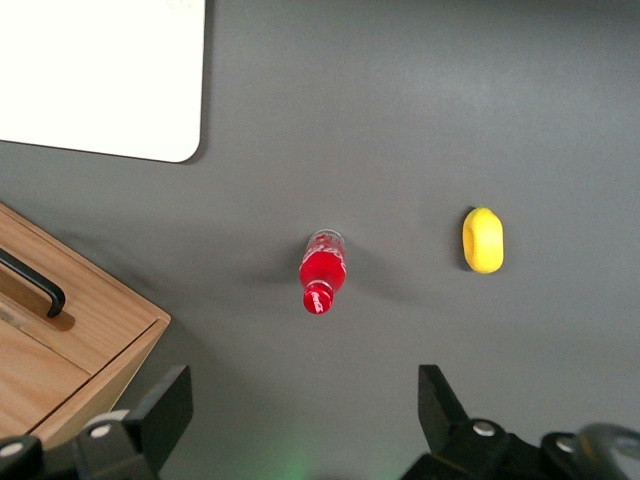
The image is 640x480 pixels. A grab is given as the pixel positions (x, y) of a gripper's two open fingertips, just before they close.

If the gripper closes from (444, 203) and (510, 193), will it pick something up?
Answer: No

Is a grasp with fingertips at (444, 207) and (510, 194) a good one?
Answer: No

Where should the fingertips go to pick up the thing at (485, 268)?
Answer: [[452, 242], [507, 239]]

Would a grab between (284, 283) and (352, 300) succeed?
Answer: Yes

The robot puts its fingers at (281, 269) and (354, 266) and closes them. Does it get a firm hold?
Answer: No

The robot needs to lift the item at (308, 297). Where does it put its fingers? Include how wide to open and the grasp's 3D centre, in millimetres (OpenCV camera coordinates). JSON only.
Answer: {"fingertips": [[282, 279], [355, 277]], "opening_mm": 72, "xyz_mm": [-6, 38, 380]}

